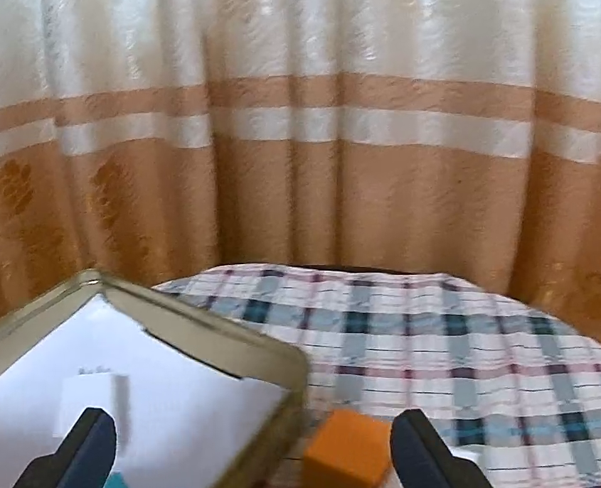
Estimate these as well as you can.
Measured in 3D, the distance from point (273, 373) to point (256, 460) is eight centimetres.
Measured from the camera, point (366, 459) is nineteen centimetres away.
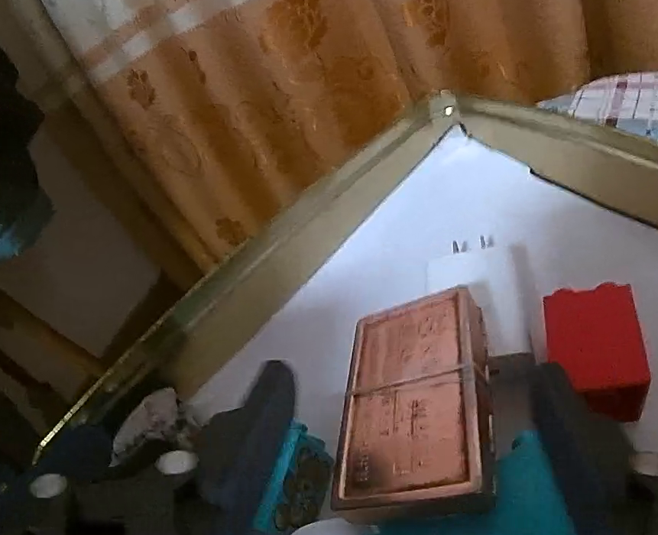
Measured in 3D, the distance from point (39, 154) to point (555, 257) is one hundred twenty-five centimetres.
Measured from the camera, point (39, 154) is one hundred four centimetres away.
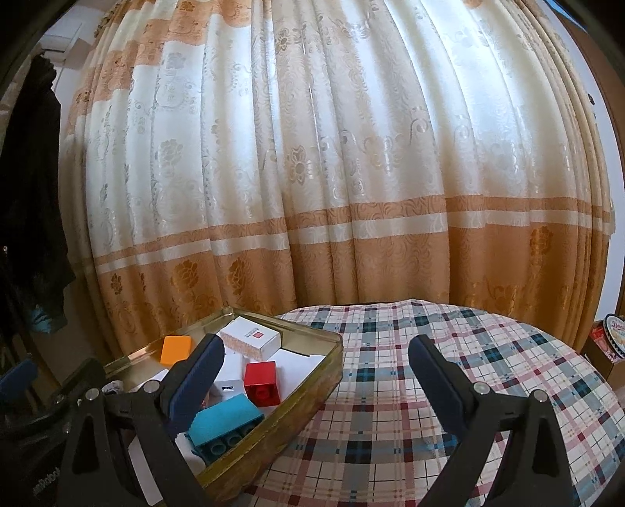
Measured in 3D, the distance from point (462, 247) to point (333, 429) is forty-one centimetres.
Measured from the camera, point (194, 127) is fifty-four centimetres away.
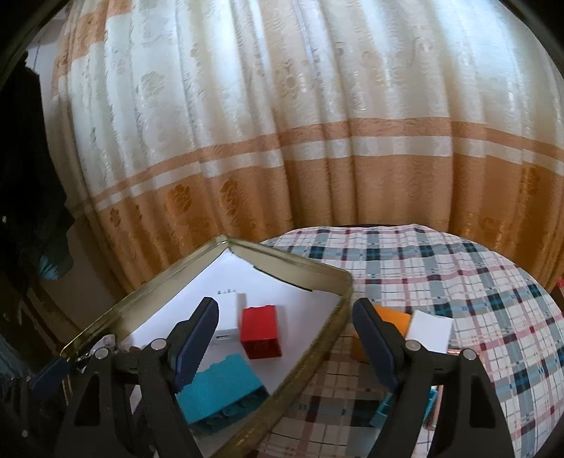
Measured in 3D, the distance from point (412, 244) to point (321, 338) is twenty-two centimetres.
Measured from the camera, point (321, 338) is fifteen centimetres away.
